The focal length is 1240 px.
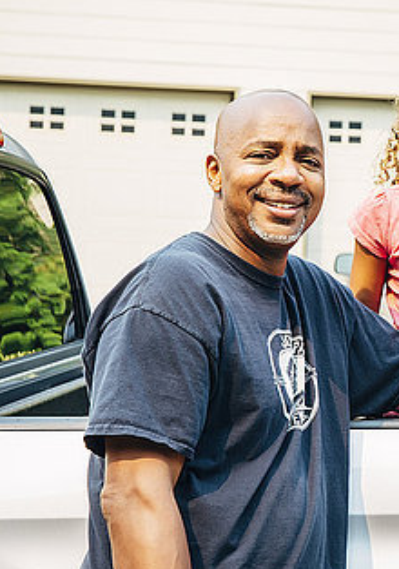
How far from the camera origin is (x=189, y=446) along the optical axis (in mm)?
1782

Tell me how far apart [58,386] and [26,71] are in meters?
7.55

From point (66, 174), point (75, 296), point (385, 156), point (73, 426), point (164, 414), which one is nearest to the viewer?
point (164, 414)

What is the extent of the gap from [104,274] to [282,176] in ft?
28.3

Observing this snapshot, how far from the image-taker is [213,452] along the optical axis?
1.89 metres

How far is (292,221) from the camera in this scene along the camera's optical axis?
2.01 meters

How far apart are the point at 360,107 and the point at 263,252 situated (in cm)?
887

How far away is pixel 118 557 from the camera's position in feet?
5.78

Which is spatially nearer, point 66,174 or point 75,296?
point 75,296

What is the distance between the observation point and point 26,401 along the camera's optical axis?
113 inches

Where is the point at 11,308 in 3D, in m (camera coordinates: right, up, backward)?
(-0.52, -0.07, -3.44)

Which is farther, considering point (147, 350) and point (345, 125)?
point (345, 125)

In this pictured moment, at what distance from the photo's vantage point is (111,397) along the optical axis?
1776mm

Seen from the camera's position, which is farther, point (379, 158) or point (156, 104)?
point (156, 104)

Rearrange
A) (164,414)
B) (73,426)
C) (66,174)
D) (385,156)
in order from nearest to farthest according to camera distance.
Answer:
1. (164,414)
2. (73,426)
3. (385,156)
4. (66,174)

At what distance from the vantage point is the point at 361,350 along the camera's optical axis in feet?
7.30

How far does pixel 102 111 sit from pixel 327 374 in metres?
8.71

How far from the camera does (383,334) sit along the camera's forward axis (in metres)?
2.26

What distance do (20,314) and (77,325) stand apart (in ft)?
1.46

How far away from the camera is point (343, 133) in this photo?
1067 cm

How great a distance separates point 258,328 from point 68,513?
44 centimetres

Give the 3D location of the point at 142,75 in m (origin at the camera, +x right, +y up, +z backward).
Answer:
(-0.47, 1.74, -10.42)

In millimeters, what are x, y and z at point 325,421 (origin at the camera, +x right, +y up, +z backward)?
(205, -222, -2003)
